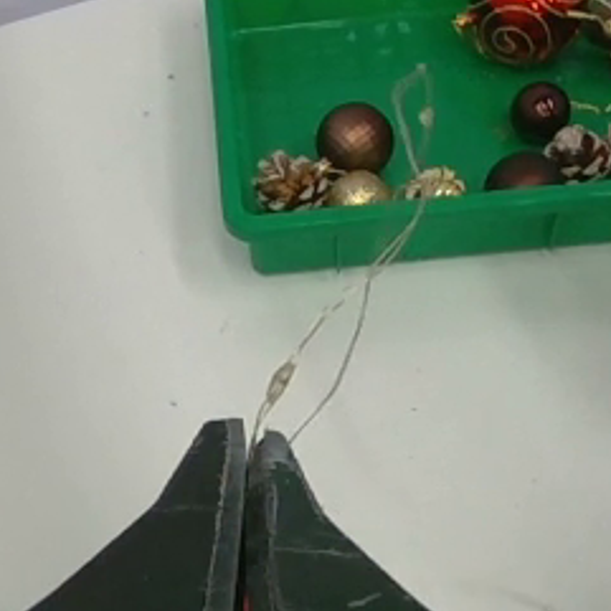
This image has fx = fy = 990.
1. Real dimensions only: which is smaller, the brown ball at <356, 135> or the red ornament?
brown ball
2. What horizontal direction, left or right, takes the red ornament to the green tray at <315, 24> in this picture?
left
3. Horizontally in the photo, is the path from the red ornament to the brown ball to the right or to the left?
left
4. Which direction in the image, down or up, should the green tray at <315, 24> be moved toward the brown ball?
down
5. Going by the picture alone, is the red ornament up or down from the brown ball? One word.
up
